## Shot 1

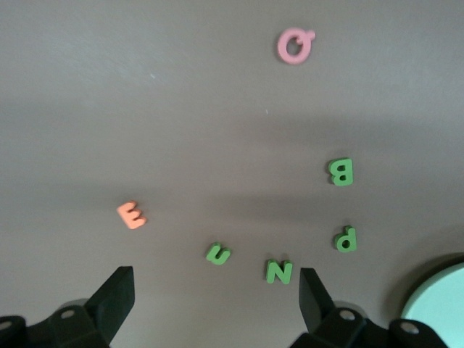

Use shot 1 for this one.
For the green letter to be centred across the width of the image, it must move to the left.
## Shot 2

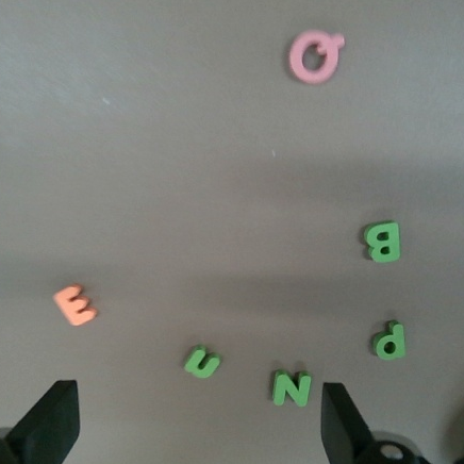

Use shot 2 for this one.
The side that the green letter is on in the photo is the right.
